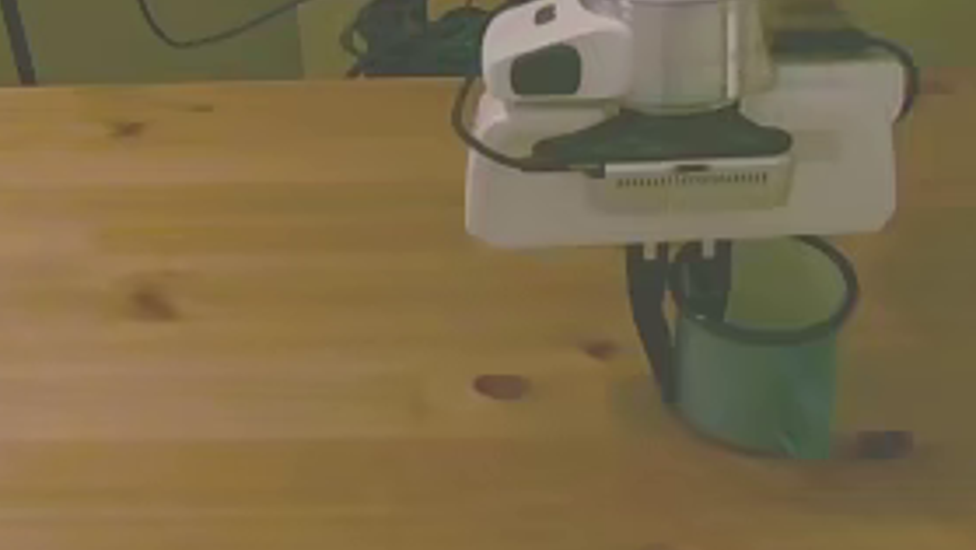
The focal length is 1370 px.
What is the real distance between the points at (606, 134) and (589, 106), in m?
0.025
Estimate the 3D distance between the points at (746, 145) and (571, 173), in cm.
8.0
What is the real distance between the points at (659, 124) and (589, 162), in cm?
4.1
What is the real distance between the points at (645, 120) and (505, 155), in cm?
6.6
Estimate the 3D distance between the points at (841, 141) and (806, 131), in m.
0.016
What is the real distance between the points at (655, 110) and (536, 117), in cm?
5.2
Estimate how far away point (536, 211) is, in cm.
63.8
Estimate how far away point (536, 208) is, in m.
0.638
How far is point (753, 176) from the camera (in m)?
0.623
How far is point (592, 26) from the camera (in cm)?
58.6
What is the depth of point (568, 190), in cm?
63.3
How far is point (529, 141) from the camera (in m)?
0.627
